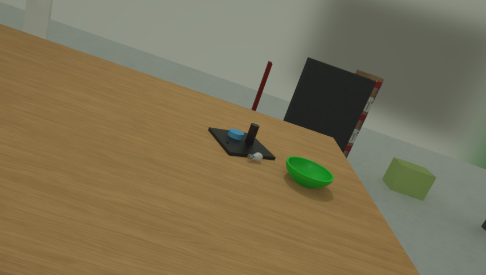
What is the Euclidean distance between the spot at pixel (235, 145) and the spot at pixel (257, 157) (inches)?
2.9
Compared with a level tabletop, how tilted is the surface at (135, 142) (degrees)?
0
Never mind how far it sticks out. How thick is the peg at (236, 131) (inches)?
1.7
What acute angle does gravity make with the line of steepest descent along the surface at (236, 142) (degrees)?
89
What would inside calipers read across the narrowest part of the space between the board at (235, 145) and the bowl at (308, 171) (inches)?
2.2
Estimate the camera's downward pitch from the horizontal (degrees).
18
